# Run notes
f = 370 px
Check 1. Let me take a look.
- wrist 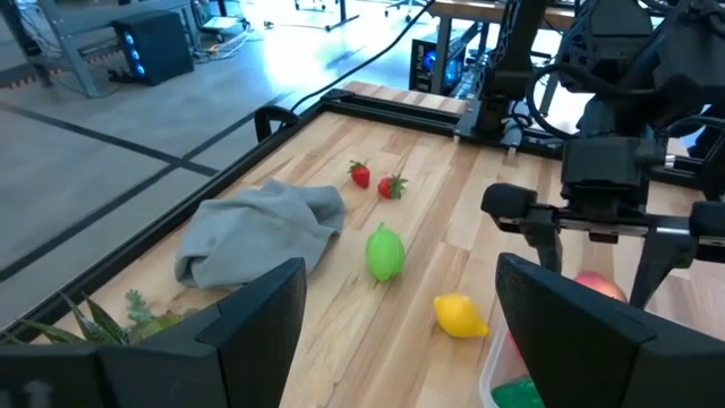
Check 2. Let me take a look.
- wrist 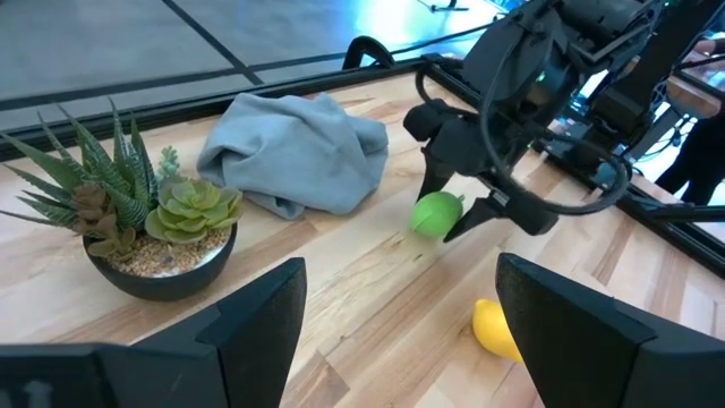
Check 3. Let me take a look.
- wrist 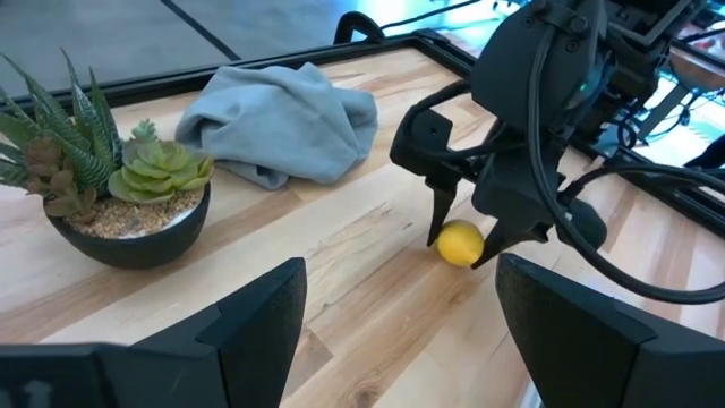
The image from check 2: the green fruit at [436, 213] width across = 5 cm
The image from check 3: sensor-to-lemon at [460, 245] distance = 34 cm
